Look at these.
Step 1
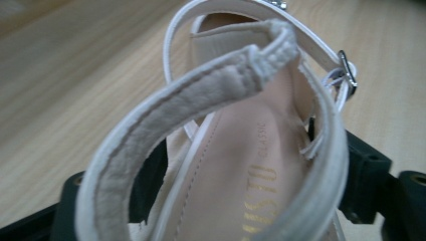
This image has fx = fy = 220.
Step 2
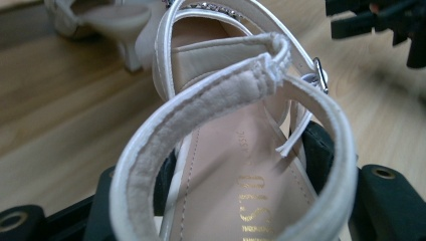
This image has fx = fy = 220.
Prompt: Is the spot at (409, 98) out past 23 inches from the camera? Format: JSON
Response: {"value": false}

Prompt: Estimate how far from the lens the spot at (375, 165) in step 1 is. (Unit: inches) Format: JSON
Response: {"value_in": 2.6}

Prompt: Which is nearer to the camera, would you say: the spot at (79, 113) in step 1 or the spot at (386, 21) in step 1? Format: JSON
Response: {"value": "spot at (79, 113) in step 1"}

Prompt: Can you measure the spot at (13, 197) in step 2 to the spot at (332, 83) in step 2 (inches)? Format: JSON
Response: {"value_in": 14.1}

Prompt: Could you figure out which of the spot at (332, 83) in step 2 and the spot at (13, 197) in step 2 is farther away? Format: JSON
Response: {"value": "spot at (332, 83) in step 2"}

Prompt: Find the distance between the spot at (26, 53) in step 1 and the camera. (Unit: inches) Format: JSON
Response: {"value_in": 6.3}

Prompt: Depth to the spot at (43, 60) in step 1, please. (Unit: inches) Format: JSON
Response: {"value_in": 6.2}

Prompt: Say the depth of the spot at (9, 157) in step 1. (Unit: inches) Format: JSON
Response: {"value_in": 4.7}

